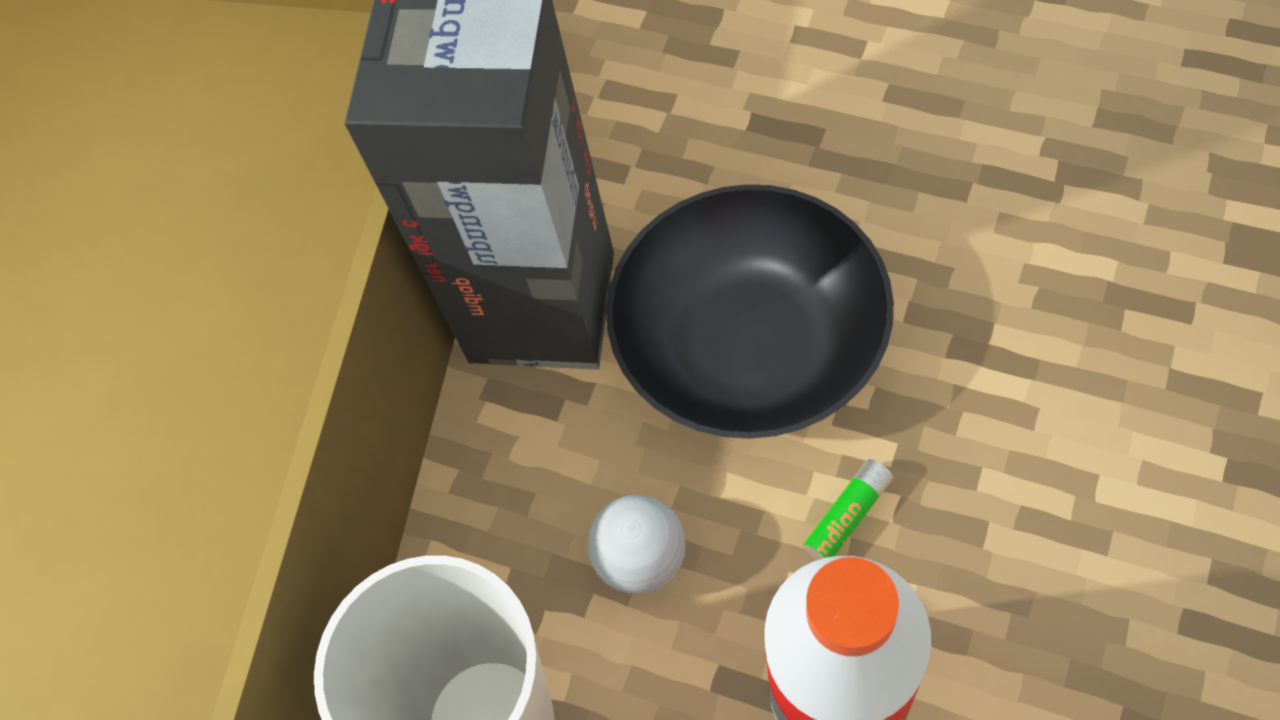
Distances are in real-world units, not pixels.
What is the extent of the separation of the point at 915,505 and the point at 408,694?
9.28 inches

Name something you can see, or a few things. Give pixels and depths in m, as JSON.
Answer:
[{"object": "bowl", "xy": [750, 311], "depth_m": 0.641}, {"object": "ball", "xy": [636, 544], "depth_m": 0.557}]

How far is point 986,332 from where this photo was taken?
0.63 meters

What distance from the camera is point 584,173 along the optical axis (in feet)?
1.90

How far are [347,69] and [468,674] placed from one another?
13.65 inches

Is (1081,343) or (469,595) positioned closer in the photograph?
(469,595)

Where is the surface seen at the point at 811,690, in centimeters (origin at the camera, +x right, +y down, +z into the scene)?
(5.9, 11.4, 45.6)

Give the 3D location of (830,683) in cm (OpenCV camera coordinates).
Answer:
(6.5, 11.0, 45.0)

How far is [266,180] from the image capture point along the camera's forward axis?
706 mm

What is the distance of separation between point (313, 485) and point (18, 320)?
27.4cm

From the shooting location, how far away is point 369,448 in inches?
22.04

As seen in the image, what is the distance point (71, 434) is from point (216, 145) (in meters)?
0.17

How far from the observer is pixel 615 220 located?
676mm

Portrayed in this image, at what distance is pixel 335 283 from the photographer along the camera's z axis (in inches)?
26.53

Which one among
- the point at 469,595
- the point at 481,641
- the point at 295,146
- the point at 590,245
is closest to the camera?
the point at 469,595

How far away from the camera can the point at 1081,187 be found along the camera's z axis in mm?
655

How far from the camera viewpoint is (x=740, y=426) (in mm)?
599

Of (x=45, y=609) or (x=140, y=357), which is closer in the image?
(x=45, y=609)
